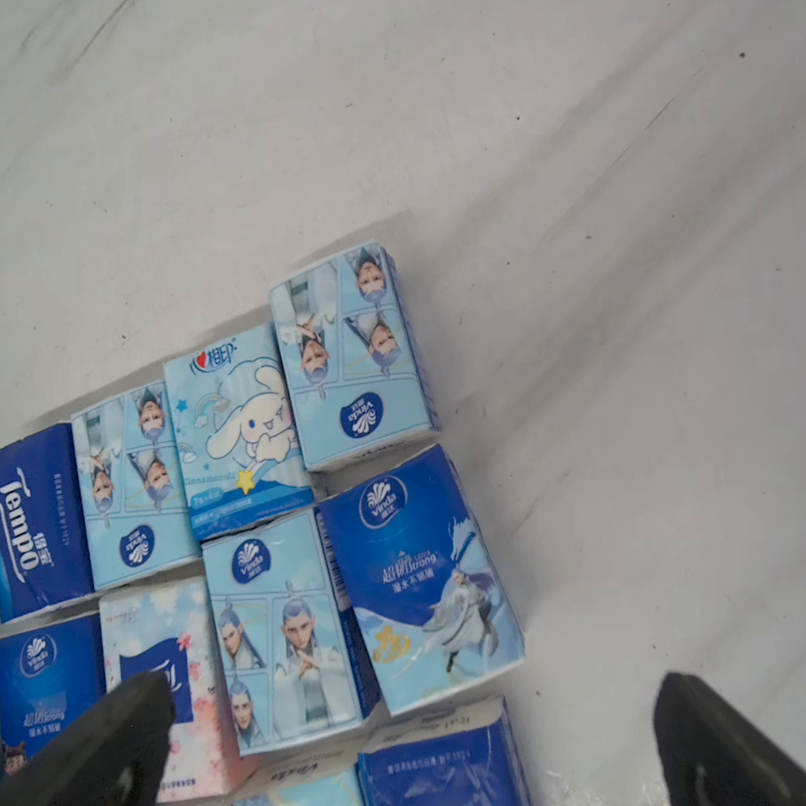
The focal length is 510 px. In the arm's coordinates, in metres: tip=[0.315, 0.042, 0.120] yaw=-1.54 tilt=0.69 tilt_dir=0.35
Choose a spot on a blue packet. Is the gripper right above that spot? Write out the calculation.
Blue packet: pixel (344, 334)
Where the gripper would land: (474, 620)
Gap right in the image ≈ -0.048 m
Gap up in the image ≈ 0.096 m
Image right, in the arm's axes = (cos(yaw), sin(yaw)) = (cos(-1.54), sin(-1.54)) = (0.031, -1.000)
Image up, in the arm's axes = (-sin(yaw), cos(yaw)) = (1.000, 0.031)
Move = gap right · image right + gap up · image up = -0.048 · (0.031, -1.000) + 0.096 · (1.000, 0.031) = (0.095, 0.051) m
Goal = tip + move = (0.315, 0.042) + (0.095, 0.051) = (0.410, 0.093) m
Distance to move = √(0.095² + 0.051²) = 0.108 m
Lined up (within 0.02 m)? 0.108 ≥ 0.02, so no
